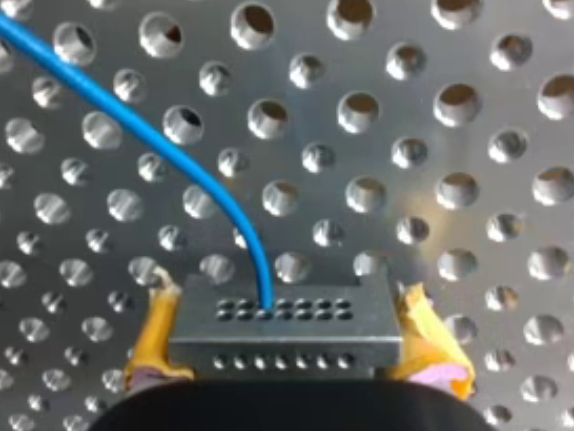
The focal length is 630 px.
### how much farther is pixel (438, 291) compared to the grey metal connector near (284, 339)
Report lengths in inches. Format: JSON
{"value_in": 1.5}

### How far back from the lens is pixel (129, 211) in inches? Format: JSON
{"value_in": 6.3}

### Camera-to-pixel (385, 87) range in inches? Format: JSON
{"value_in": 5.2}

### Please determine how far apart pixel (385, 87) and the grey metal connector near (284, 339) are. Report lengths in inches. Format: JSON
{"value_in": 2.2}

